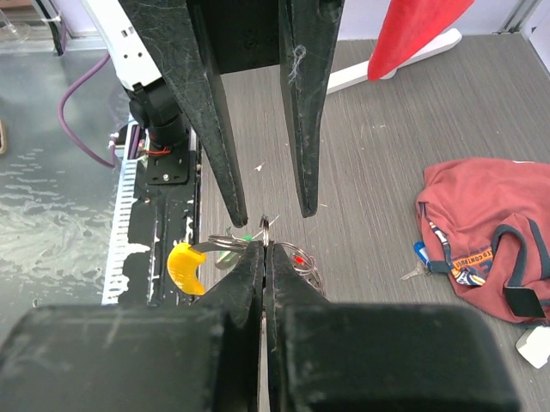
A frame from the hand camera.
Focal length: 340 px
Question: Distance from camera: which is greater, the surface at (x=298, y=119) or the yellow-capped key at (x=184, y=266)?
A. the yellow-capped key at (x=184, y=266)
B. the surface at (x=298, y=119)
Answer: A

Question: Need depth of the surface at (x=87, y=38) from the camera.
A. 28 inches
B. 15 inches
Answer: A

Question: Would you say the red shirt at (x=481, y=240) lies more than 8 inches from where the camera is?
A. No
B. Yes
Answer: B

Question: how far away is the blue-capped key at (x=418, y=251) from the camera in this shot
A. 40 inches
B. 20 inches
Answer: B

